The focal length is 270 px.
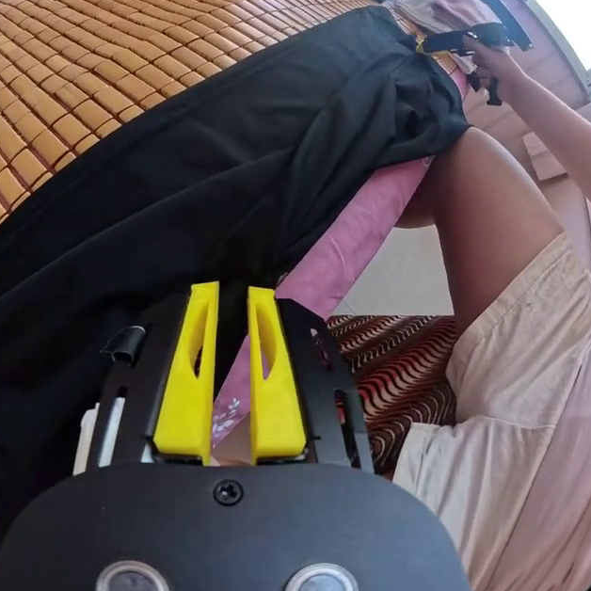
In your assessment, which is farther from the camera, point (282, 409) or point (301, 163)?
point (301, 163)

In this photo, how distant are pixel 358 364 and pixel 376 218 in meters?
0.24

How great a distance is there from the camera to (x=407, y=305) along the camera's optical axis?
1354mm

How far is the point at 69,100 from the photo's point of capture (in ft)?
0.44

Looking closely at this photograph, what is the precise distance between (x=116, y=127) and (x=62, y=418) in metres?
0.23

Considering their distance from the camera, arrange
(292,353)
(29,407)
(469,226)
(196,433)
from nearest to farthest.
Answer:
(196,433), (292,353), (29,407), (469,226)

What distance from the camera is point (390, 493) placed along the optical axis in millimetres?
51

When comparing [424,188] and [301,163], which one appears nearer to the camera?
[301,163]

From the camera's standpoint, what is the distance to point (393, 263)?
1.35 metres

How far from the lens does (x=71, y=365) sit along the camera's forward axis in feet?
0.43

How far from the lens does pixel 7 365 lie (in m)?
0.11

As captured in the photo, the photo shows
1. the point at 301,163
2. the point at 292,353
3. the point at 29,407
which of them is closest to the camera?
the point at 292,353

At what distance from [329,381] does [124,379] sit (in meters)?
0.06

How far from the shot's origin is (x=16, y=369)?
0.369 ft

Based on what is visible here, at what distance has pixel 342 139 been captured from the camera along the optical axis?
0.23m

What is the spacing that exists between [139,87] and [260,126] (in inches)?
4.73

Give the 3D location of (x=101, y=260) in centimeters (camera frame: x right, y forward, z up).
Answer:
(-12.4, 13.9, 2.2)

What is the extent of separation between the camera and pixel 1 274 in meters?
0.11

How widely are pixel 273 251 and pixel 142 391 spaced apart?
0.14m

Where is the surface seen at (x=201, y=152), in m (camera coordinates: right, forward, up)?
(-0.068, 0.176, 0.110)

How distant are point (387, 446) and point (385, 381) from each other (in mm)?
108

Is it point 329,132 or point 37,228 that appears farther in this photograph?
point 329,132

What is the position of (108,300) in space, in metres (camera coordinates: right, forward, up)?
(-0.121, 0.144, -0.004)
